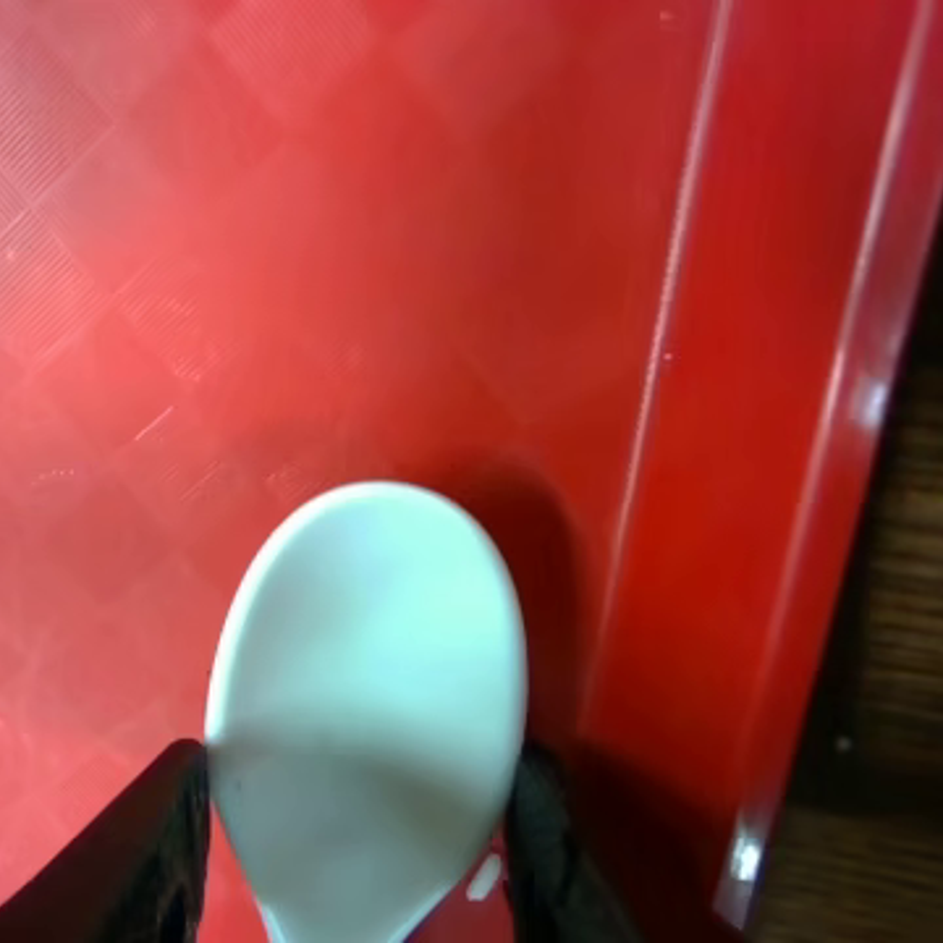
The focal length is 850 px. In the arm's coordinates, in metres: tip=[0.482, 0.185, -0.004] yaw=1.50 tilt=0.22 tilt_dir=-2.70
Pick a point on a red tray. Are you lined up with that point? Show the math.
Red tray: pixel (27, 278)
Spot straight below the gripper: (356, 782)
Offset right in the picture ≈ -0.037 m
Offset up in the picture ≈ 0.055 m
Picture right, in the arm's axes = (cos(yaw), sin(yaw)) = (cos(1.50), sin(1.50)) = (0.071, 0.997)
Picture up, in the arm's axes = (-sin(yaw), cos(yaw)) = (-0.997, 0.071)
Move = offset right * picture right + offset up * picture up = -0.037 * (0.071, 0.997) + 0.055 * (-0.997, 0.071) = (-0.057, -0.033) m
New position = tip + move = (0.482, 0.185) + (-0.057, -0.033) = (0.425, 0.152) m
Length of the move = sqrt((-0.057)^2 + (-0.033)^2) = 0.066 m
Lined up (within 0.02 m)? 0.066 >= 0.02, so no
